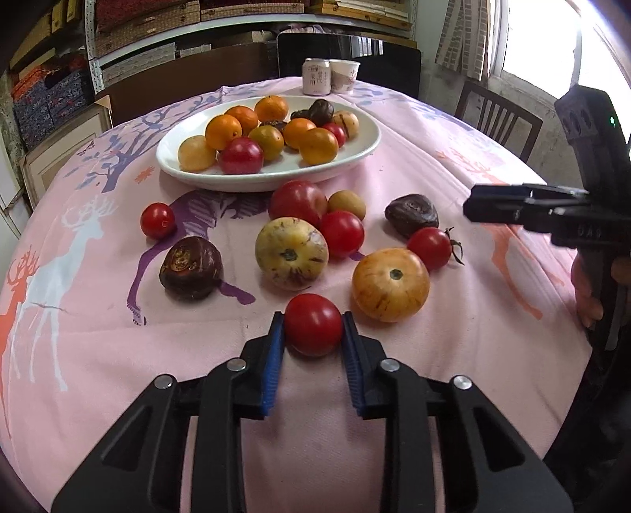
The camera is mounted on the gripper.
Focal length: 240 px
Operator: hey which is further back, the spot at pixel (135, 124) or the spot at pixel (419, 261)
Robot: spot at pixel (135, 124)
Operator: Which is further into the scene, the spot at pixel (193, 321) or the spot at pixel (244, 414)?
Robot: spot at pixel (193, 321)
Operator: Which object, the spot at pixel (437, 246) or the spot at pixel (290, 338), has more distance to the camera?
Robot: spot at pixel (437, 246)
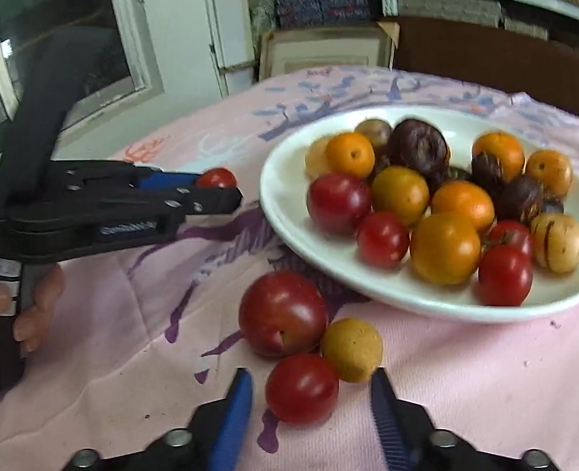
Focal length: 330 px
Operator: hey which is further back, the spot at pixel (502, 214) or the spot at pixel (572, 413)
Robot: spot at pixel (502, 214)
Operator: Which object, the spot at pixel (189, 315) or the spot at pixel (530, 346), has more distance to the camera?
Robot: spot at pixel (189, 315)
